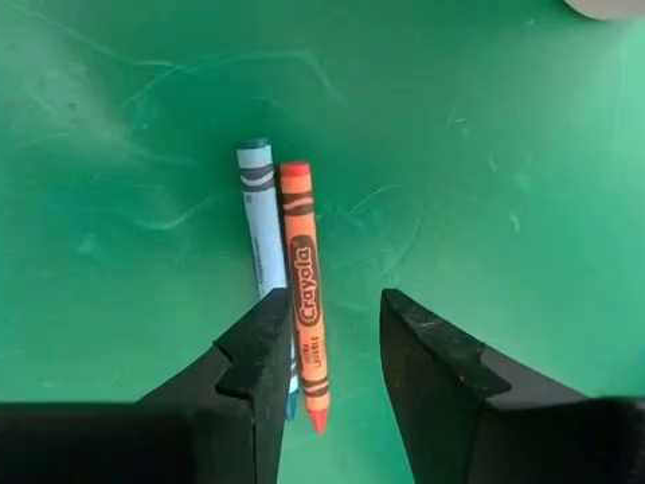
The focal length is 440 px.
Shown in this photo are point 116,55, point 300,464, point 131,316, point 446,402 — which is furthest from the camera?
point 300,464

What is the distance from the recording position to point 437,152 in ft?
0.442

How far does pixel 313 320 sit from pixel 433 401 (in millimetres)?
64

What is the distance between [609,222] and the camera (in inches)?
6.08

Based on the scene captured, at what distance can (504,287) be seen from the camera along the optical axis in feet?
0.506

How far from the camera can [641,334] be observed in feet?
0.566

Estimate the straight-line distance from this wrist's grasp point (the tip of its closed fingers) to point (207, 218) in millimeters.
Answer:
49

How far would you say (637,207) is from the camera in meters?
0.155

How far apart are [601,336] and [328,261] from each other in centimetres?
11.2

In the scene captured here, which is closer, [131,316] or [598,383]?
[131,316]

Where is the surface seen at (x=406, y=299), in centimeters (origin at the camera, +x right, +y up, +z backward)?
(1.9, -1.3, -10.1)

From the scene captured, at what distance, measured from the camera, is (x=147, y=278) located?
12.9 centimetres

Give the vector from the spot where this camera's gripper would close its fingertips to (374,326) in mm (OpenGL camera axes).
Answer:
(12, -11, -39)

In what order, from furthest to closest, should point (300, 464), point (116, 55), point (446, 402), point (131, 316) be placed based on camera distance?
1. point (300, 464)
2. point (131, 316)
3. point (116, 55)
4. point (446, 402)

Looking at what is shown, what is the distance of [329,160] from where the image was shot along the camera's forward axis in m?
0.129

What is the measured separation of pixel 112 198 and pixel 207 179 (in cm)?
2.7

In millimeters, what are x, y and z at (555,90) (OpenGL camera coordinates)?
(71, 46, -136)

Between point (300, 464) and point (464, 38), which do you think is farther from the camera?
point (300, 464)

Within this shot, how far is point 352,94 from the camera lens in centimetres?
12.5

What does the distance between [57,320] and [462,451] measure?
0.118 meters

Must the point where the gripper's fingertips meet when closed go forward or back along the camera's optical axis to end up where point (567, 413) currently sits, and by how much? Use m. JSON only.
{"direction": "back", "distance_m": 0.063}

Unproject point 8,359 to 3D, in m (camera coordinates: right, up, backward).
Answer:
(-0.096, -0.036, -0.128)

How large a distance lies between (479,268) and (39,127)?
139 mm

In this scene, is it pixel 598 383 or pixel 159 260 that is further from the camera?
pixel 598 383

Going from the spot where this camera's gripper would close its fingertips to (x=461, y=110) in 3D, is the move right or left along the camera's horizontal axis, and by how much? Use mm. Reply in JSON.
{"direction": "right", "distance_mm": 36}

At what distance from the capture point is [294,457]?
160 millimetres

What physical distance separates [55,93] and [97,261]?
0.047 metres
